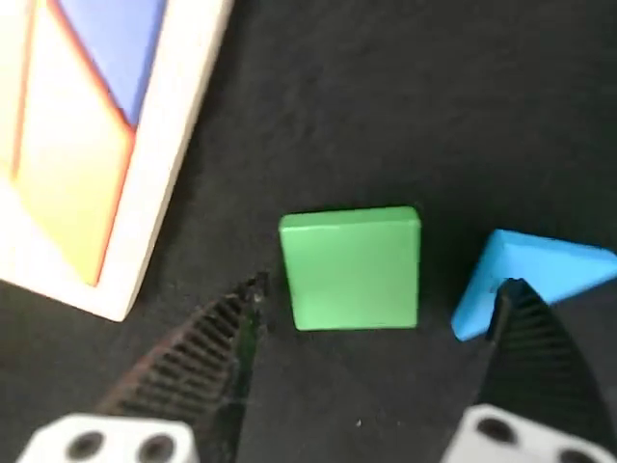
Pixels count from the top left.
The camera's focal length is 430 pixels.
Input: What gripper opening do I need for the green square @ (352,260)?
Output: Close to 36 millimeters.
